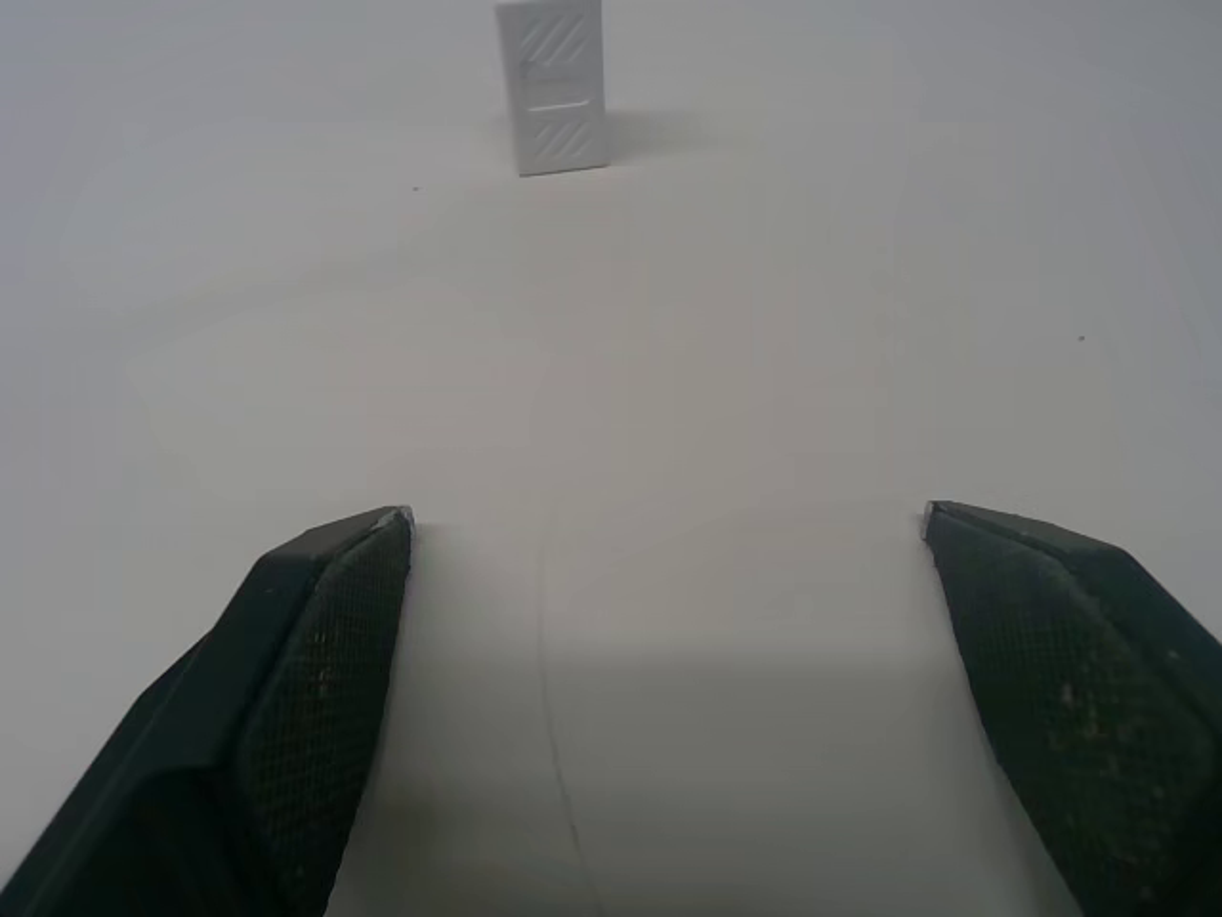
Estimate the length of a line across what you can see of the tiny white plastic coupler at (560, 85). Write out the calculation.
Physical size ~ 1.9 cm
Opposite edges: (507, 90), (602, 82)
Apparent size = sqrt((602 - 507)**2 + (90 - 82)**2) = 95 px
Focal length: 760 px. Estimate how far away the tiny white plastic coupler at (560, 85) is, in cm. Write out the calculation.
Depth = focal length * physical size / apparent size = 760 * 1.9 / 95 = 15.2 cm
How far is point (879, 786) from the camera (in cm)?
8.4
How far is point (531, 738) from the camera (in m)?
0.087
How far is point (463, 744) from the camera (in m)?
0.087
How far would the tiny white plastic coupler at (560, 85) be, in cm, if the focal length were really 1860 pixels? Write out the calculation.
Depth = focal length * physical size / apparent size = 1860 * 1.9 / 95 = 37.2 cm
